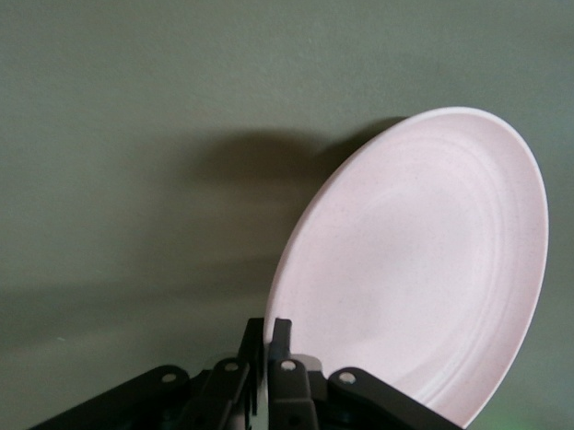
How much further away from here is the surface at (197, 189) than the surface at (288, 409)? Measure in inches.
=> Estimated 5.0 in.
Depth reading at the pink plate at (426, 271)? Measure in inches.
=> Looks like 8.2 in.
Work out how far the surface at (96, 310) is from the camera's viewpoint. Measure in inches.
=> The surface at (96, 310) sits about 8.3 in away.
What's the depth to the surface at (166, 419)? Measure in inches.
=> Depth: 4.2 in.
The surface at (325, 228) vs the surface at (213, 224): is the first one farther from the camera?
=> no
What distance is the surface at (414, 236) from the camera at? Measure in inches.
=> About 7.8 in.
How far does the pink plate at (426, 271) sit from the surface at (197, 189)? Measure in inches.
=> Best guess: 5.7 in.
